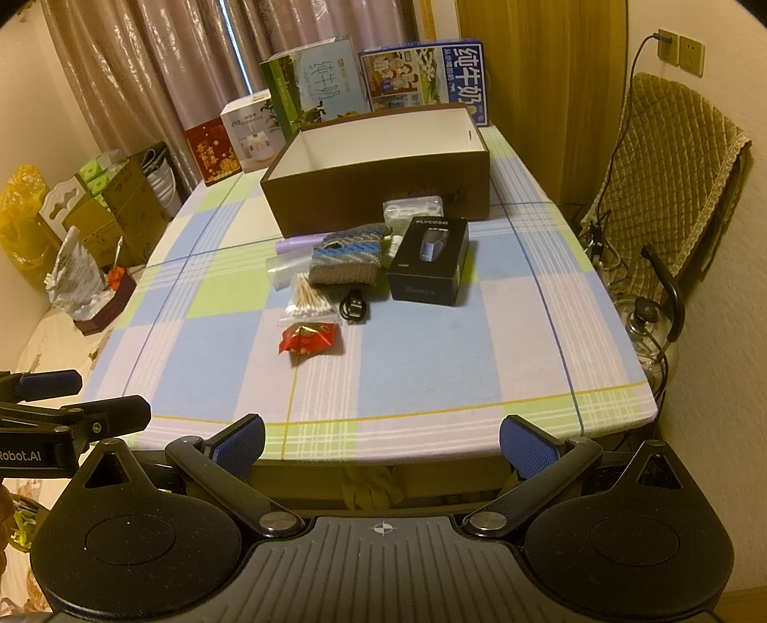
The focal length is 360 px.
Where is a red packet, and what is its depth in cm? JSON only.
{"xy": [302, 338], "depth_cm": 40.8}
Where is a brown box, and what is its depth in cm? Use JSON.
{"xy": [334, 176], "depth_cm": 48.1}
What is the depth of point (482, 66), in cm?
62.6
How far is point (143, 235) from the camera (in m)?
1.255
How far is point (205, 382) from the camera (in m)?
0.422
